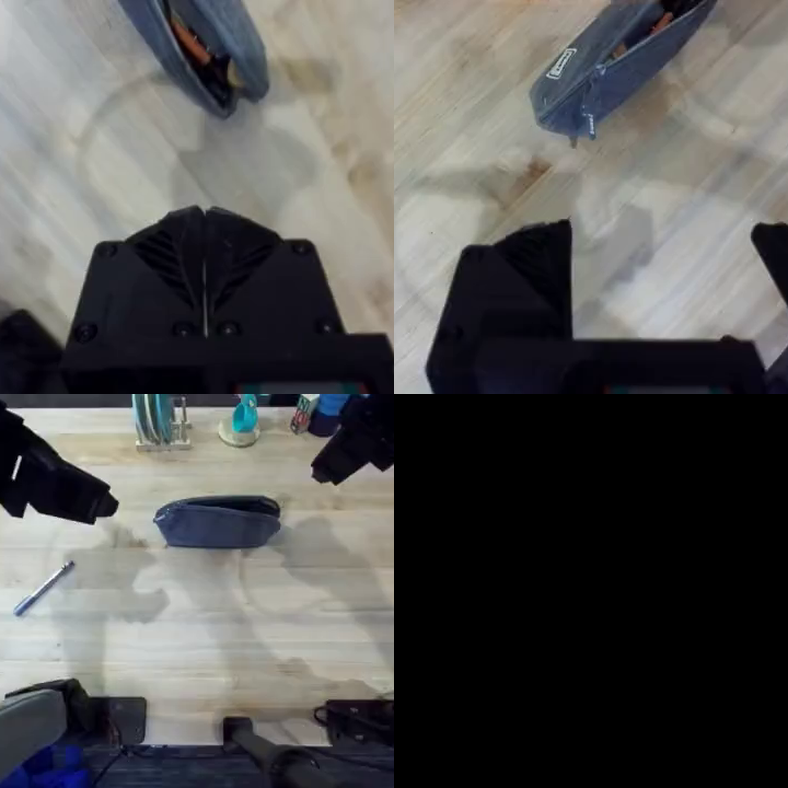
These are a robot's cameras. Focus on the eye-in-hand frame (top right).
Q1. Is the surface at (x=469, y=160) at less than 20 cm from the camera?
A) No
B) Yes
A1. A

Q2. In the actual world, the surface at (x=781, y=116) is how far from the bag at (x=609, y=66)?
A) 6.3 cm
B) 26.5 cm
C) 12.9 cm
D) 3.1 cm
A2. B

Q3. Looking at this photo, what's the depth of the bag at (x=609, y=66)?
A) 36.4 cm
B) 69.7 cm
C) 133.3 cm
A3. A

